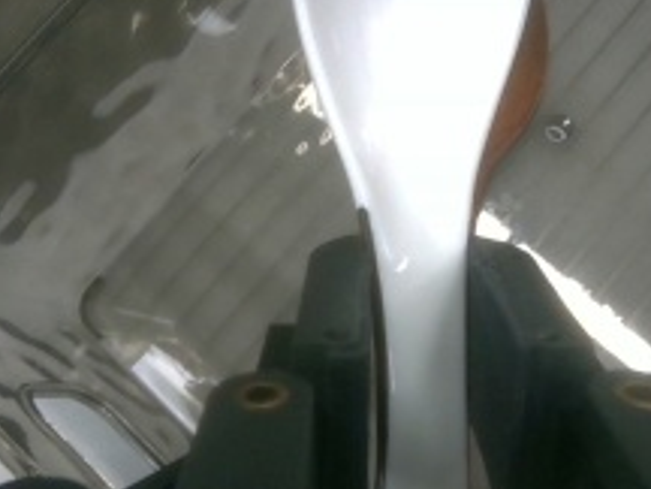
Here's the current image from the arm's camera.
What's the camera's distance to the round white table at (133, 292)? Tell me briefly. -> There isn't a round white table in this view.
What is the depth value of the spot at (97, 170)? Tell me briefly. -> Approximately 16 cm.
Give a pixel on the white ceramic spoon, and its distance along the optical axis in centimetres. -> (414, 31), 8 cm
